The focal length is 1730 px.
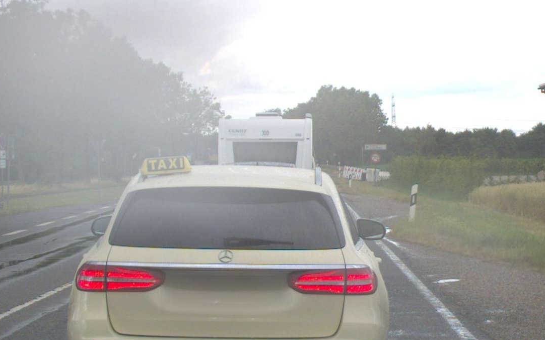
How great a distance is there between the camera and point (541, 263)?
86.2 feet

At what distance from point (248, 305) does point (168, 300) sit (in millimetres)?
416

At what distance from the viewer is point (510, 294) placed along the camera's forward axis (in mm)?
20564

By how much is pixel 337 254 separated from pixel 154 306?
0.99 m

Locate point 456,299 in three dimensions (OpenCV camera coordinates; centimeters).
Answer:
(200, 140, 1876)

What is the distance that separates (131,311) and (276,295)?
0.76 metres

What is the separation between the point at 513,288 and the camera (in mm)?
21147

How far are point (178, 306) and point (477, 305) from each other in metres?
10.4

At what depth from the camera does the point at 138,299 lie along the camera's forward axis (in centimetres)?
897

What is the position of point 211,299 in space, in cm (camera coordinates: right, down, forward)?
(-32, 67, 899)

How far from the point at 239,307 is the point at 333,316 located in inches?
19.4

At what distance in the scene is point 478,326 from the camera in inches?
622

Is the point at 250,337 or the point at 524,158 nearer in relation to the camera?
the point at 250,337

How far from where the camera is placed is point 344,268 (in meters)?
9.03

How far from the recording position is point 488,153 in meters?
73.9

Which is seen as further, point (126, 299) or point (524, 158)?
point (524, 158)

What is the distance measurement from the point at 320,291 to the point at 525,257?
18.4m

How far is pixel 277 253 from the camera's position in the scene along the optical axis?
354 inches

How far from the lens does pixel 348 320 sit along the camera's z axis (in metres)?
8.97

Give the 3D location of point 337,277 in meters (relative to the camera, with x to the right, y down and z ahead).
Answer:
(0.33, 0.55, 8.92)
